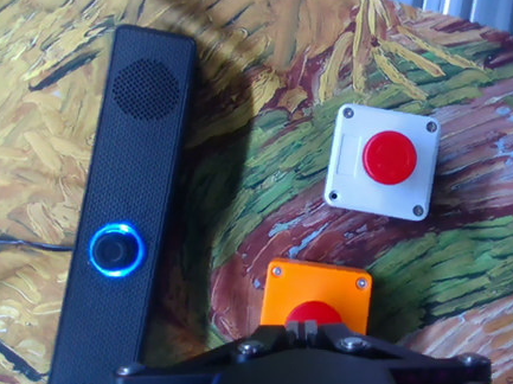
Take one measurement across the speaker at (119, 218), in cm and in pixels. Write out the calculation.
True span: about 5.7 cm
Edge pixels: (81, 211), (164, 227)
Span in pixels = sqrt((164 - 81)^2 + (227 - 211)^2) = 85 px
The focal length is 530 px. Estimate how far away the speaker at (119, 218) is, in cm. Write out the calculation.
Distance = focal length * true span / span in pixels = 530 * 5.7 / 85 = 35.5 cm
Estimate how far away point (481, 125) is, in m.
0.43
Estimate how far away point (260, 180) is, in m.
0.43
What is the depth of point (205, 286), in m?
0.42
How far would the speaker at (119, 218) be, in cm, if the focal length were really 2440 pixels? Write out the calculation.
Distance = focal length * true span / span in pixels = 2440 * 5.7 / 85 = 163.6 cm
